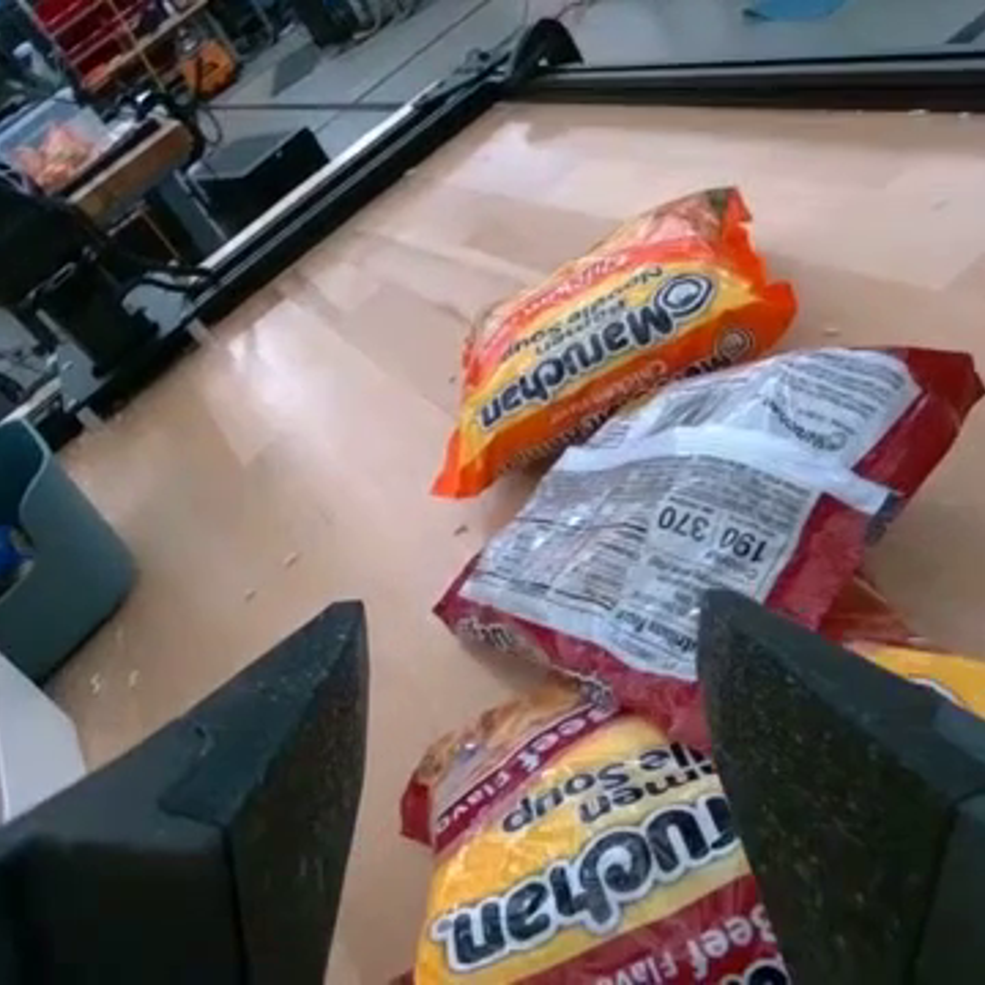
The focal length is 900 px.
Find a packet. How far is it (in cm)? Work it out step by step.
Location: (658, 310)
Opposite edges: (460, 402), (757, 257)
Size in pixels = sqrt((757 - 460)^2 + (402 - 257)^2) = 331 px
Real size ≈ 12.1 cm
Depth = focal length * real size / size in pixels = 900 * 12.1 / 331 = 32.9 cm
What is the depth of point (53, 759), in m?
0.335
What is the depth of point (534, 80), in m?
0.691
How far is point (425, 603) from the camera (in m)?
0.328
